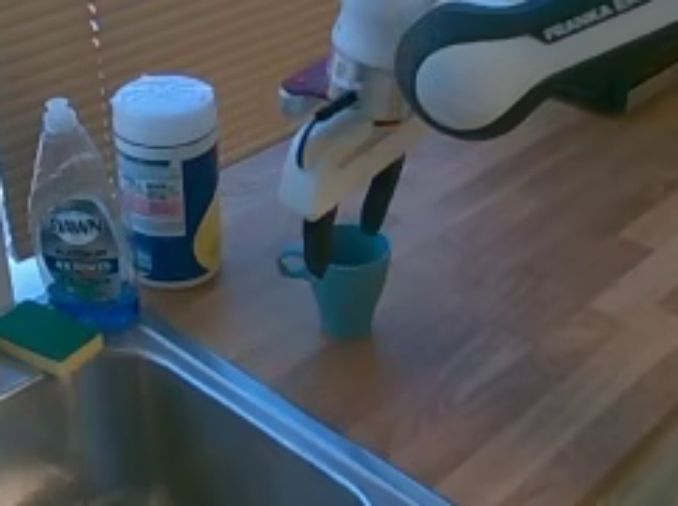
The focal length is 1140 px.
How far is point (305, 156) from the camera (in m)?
0.89
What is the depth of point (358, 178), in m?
0.96
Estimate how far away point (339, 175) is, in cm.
92.6
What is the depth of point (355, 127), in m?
0.91
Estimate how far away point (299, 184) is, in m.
0.91
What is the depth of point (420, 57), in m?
0.77
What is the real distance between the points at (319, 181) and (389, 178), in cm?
15.0
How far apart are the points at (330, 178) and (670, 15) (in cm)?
30.5
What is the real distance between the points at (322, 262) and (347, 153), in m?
0.12
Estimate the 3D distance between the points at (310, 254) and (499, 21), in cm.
33.0
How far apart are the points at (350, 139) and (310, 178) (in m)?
0.05
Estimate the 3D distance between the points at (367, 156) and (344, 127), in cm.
5.7
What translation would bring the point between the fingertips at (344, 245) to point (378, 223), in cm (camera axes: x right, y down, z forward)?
3.3, -2.1, 1.4
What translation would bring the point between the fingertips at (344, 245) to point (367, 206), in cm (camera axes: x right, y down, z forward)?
2.2, -3.7, 1.4
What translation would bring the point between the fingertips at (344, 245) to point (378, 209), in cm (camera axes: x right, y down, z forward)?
3.2, -3.4, 0.6
